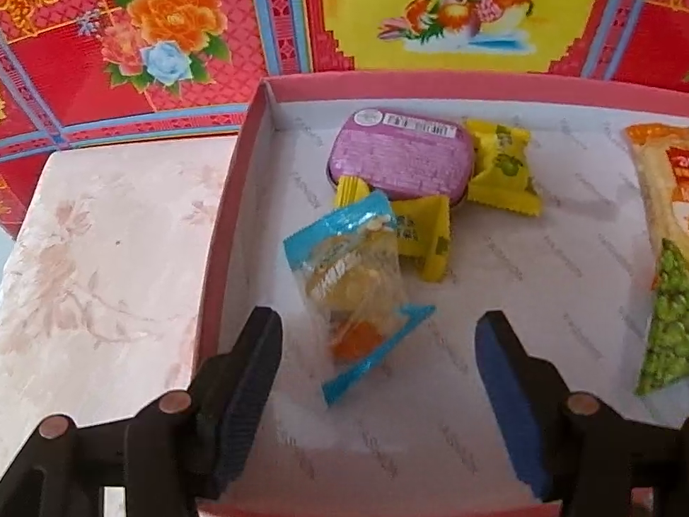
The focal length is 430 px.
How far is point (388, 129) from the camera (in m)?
0.183
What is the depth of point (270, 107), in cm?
19.2
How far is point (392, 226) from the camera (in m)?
0.137
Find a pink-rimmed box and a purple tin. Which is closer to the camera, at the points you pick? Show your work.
Pink-rimmed box: pixel (411, 455), depth ~ 12.5 cm
Purple tin: pixel (407, 155), depth ~ 17.4 cm
Depths: 12.5 < 17.4
Answer: pink-rimmed box
